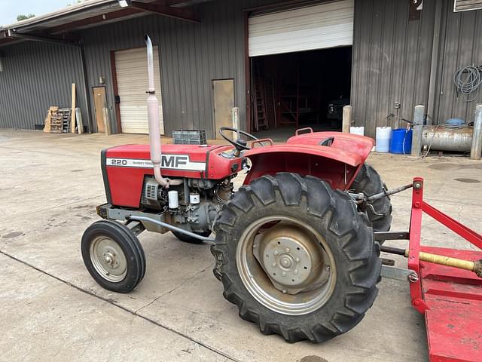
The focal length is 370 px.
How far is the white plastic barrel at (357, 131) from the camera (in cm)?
929.7
